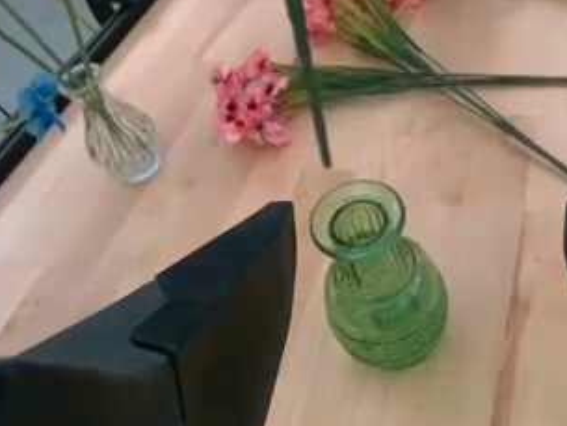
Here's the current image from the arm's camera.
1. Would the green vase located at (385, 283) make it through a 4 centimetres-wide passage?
Nope.
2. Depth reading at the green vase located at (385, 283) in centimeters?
33.3 centimetres.
